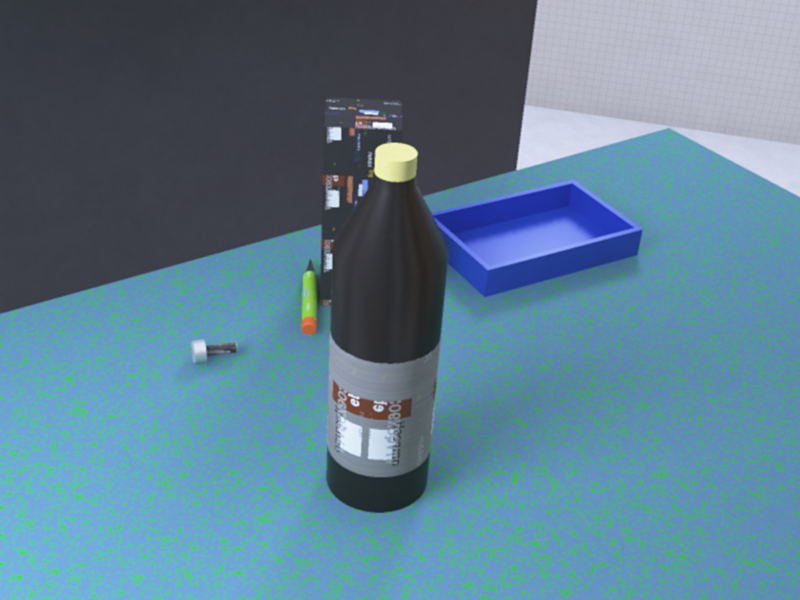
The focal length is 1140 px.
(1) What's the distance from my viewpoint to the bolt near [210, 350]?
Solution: Approximately 1103 millimeters
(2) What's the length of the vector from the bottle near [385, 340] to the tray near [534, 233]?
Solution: Approximately 538 millimeters
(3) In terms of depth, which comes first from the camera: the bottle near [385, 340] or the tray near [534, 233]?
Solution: The bottle
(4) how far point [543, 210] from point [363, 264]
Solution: Approximately 610 millimeters
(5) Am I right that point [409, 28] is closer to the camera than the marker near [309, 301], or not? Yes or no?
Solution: No
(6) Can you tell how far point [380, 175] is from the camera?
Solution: Approximately 814 millimeters
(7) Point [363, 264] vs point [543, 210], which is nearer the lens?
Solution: Point [363, 264]
